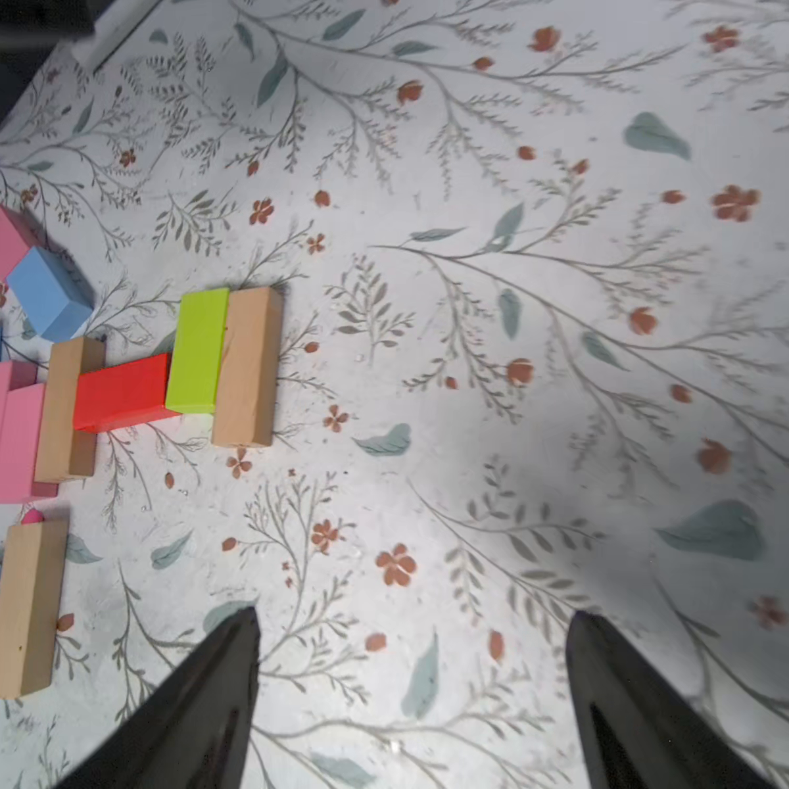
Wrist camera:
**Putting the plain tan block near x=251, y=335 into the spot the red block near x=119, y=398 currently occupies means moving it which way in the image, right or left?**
left

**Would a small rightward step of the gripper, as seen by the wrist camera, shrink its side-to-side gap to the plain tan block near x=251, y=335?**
no

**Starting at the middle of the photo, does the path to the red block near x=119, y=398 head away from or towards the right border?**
away from

